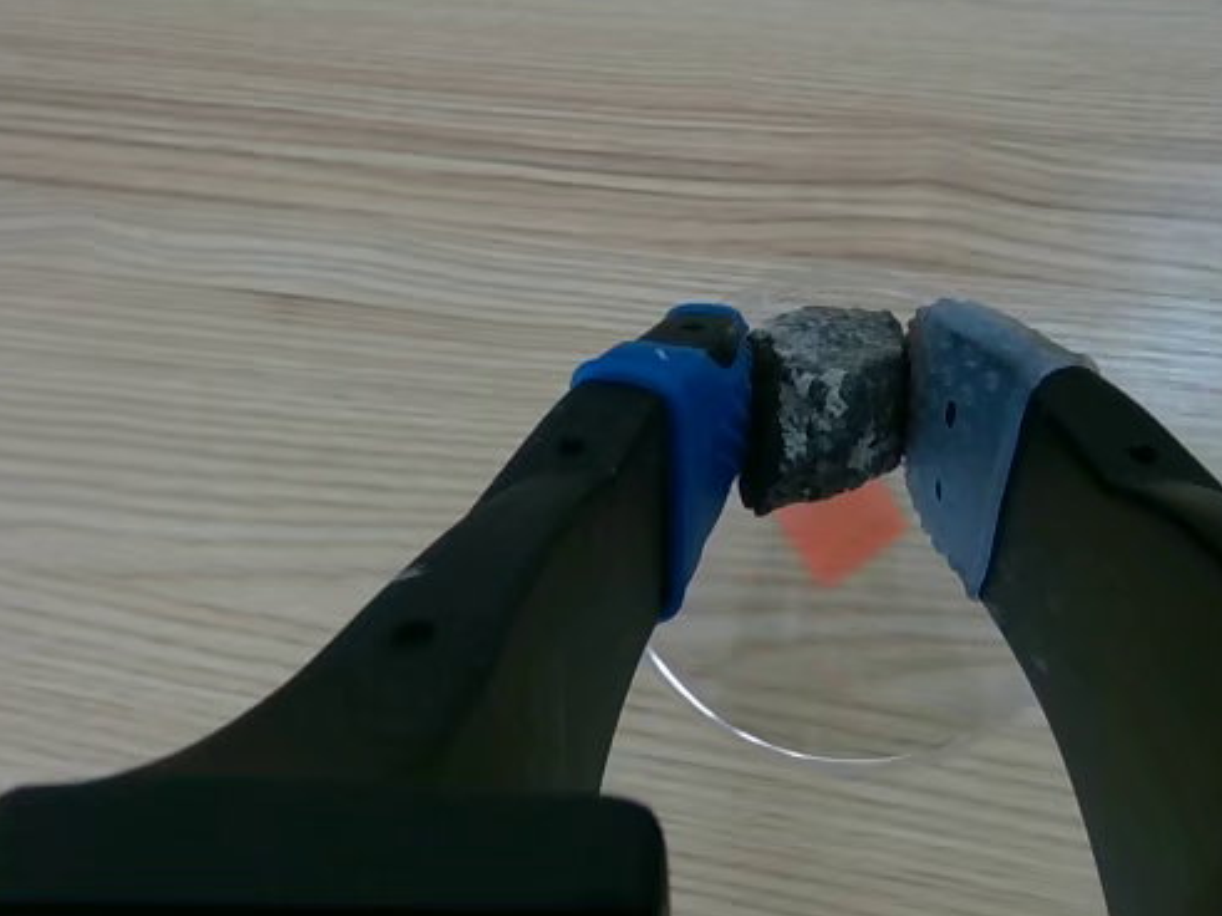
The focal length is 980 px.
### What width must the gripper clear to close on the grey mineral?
2.3 centimeters.

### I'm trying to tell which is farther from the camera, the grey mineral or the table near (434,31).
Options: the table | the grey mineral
the table

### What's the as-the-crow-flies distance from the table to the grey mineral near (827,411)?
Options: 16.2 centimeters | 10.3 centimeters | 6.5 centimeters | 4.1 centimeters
16.2 centimeters

